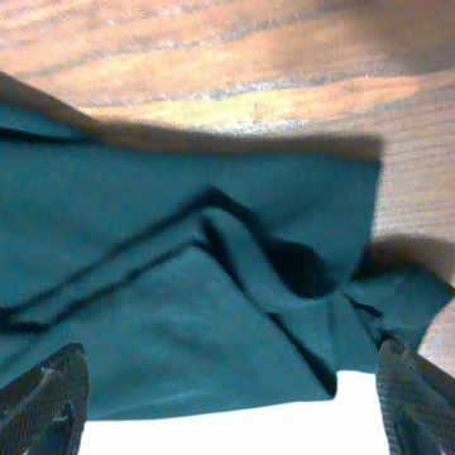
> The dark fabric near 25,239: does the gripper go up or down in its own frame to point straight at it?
down
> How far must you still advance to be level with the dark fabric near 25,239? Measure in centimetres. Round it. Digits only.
15
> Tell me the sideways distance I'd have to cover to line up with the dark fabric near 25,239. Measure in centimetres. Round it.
left: 12
